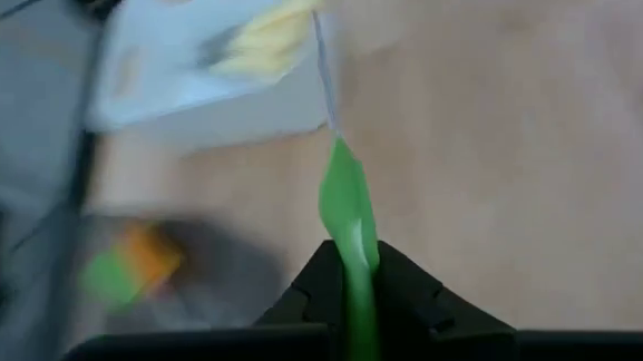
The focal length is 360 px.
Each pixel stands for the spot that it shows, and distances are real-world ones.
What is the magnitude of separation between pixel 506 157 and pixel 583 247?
6.9 centimetres

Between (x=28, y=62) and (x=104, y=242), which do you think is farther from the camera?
(x=28, y=62)

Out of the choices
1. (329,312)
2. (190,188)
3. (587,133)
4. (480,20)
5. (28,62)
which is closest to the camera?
(329,312)

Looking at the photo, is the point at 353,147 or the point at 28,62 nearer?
the point at 353,147

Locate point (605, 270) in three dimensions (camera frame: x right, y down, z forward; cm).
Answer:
(15.8, 5.0, 19.7)

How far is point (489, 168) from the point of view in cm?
23.8

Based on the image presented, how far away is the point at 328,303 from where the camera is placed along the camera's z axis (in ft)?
0.220

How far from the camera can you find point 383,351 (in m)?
0.078

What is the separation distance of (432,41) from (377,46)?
0.045 metres

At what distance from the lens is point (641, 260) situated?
0.632 feet

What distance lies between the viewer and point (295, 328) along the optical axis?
3.8 cm

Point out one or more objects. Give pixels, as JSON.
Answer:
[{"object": "green utensil", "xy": [344, 204]}]

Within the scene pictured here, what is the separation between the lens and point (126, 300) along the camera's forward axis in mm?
301

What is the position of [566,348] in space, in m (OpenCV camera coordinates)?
(0.024, 0.017, 0.035)

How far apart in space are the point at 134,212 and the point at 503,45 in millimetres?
346

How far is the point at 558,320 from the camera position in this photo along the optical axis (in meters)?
0.197

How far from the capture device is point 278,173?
0.298 metres

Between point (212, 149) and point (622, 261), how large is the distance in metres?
0.303
